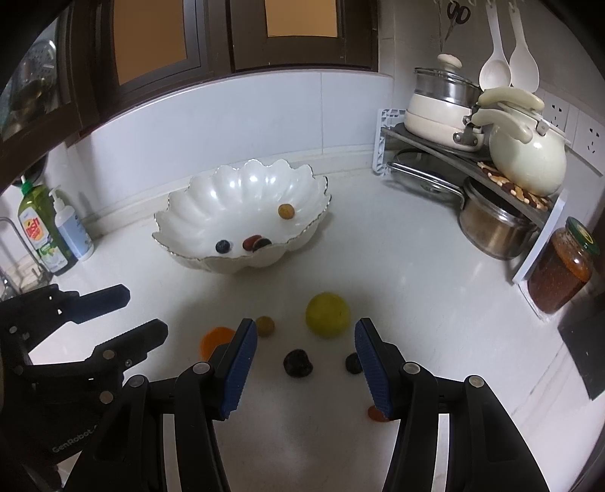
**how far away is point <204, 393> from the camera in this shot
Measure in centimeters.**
7

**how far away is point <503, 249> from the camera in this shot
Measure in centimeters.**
30

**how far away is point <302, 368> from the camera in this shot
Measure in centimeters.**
20

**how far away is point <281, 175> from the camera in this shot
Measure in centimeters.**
43

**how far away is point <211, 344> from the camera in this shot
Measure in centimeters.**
21

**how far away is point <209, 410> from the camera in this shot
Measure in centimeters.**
6

